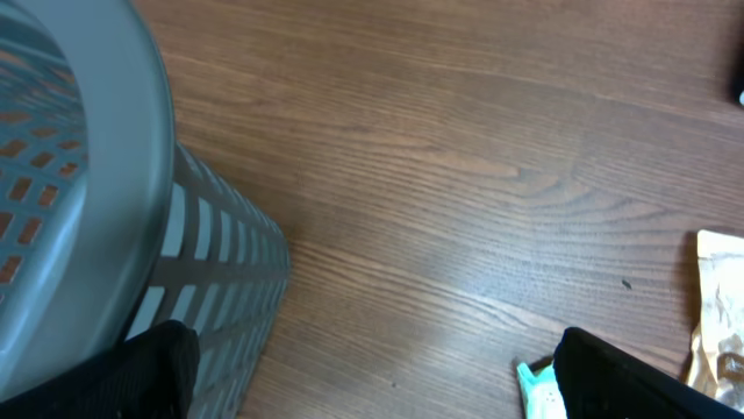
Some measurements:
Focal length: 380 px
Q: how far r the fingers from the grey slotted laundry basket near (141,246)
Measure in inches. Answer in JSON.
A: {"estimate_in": 2.3}
